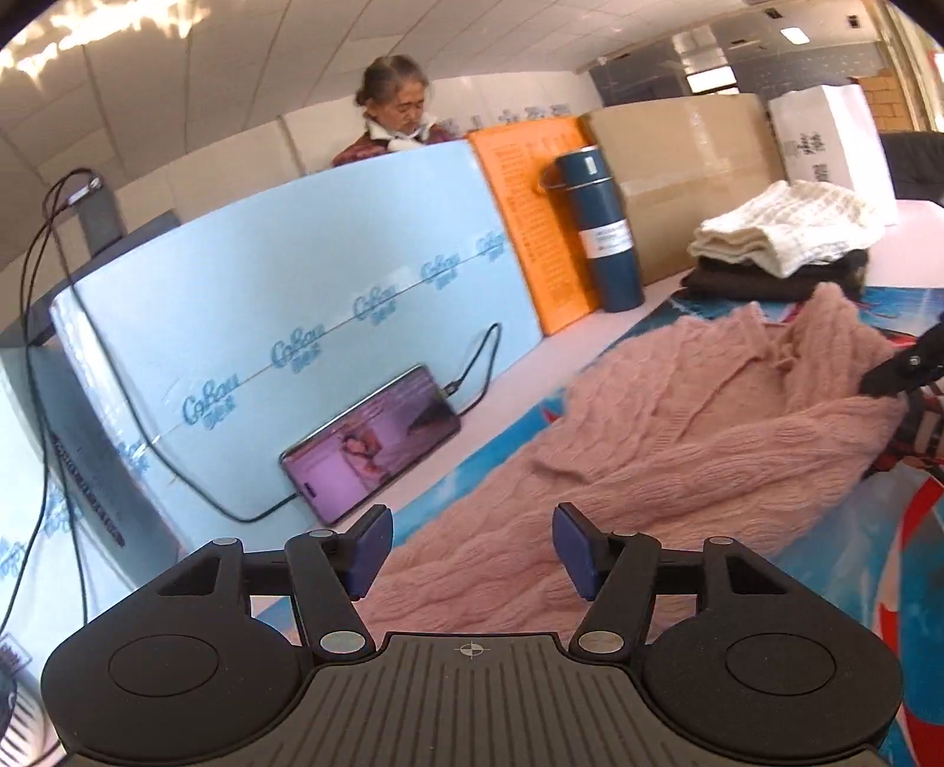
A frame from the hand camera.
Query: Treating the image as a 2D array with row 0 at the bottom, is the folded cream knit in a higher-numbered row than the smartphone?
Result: yes
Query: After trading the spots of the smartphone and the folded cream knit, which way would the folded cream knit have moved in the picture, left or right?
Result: left
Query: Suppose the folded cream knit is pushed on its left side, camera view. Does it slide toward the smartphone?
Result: no
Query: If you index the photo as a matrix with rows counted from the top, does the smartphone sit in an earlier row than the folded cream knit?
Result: no
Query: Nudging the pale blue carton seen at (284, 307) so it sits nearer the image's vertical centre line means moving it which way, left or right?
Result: right
